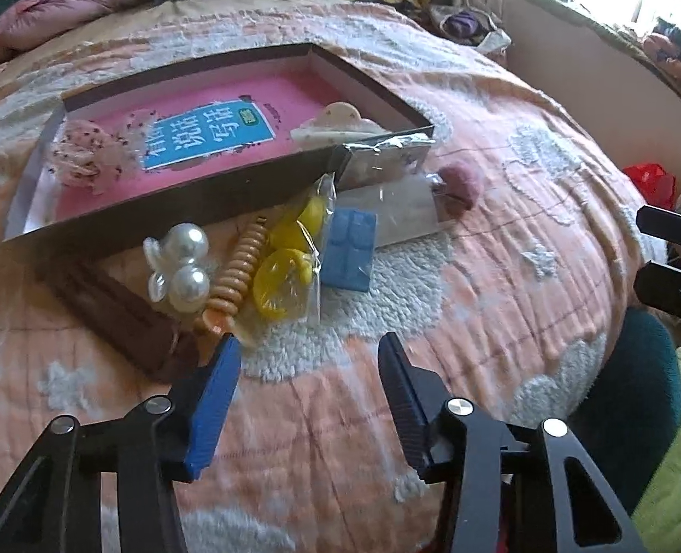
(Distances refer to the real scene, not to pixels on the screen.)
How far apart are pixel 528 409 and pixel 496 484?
0.158 metres

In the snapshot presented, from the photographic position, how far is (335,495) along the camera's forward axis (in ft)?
0.445

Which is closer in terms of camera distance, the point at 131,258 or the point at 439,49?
the point at 131,258

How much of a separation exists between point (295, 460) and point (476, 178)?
0.214 m

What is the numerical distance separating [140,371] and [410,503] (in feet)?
0.506

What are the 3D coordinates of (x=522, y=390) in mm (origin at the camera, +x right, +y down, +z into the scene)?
(114, 70, 178)

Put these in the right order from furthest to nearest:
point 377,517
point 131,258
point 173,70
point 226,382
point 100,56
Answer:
point 100,56
point 173,70
point 131,258
point 377,517
point 226,382

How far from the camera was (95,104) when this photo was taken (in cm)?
25.1

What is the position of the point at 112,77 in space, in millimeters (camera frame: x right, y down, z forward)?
(-315, -281, 331)

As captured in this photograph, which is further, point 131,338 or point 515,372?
point 515,372

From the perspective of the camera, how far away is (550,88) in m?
1.259

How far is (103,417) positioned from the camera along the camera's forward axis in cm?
12.6

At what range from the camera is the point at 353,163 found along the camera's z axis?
0.629 ft

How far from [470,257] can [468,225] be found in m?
0.029

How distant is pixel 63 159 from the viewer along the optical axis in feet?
0.537

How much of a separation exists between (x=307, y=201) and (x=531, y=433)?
5.74 inches

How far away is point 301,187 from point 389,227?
6.2 centimetres

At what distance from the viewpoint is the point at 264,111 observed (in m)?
0.273

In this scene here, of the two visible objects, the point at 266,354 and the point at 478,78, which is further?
the point at 478,78

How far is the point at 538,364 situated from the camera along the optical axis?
18.6 centimetres

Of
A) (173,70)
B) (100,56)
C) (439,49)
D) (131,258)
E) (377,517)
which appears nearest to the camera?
(377,517)

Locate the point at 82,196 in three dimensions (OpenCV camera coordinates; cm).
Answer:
(-19.3, -5.9, 19.4)

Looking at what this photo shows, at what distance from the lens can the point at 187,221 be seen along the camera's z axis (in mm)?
184
